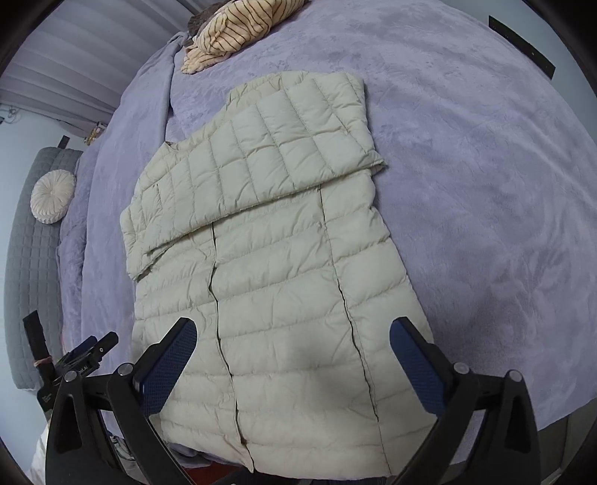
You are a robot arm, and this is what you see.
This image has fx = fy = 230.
Q: The point at (460, 258) closer than 33 centimetres to the lens? Yes or no?
A: Yes
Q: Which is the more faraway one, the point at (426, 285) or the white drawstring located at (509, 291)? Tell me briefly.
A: I don't see a white drawstring.
